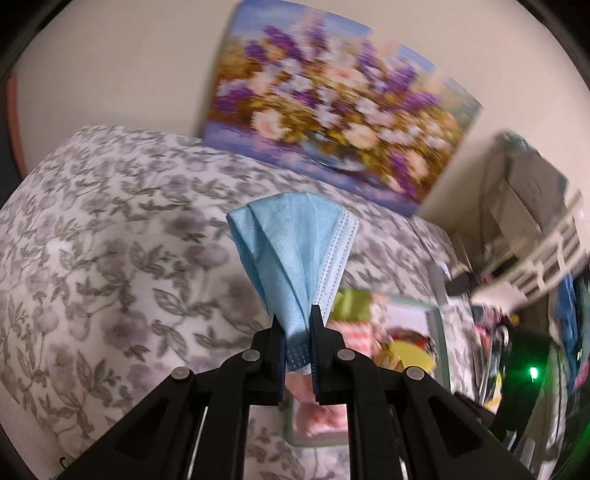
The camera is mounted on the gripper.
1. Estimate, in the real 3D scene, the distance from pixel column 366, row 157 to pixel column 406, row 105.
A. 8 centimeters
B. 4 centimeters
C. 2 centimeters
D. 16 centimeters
D. 16 centimeters
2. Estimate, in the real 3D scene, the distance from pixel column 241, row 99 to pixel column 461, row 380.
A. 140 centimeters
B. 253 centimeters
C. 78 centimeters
C. 78 centimeters
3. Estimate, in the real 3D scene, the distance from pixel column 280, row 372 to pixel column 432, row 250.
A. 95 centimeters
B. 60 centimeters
B. 60 centimeters
